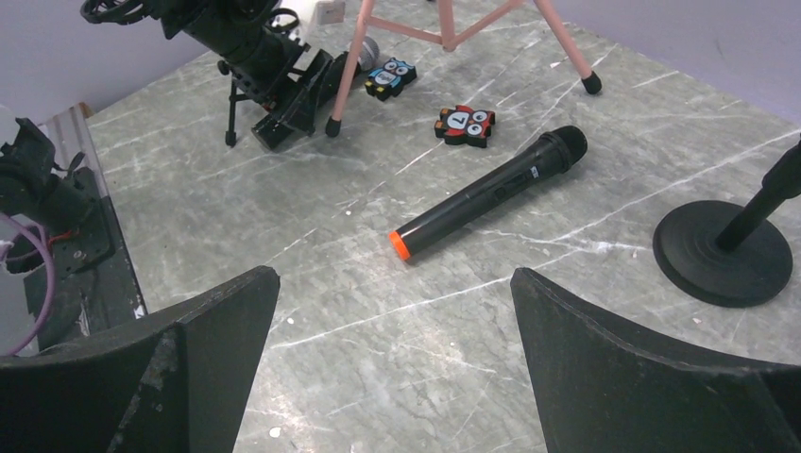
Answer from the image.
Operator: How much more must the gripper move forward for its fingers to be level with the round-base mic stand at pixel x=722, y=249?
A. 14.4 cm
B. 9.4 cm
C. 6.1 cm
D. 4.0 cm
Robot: A
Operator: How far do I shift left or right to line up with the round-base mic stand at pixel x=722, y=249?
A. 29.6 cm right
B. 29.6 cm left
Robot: A
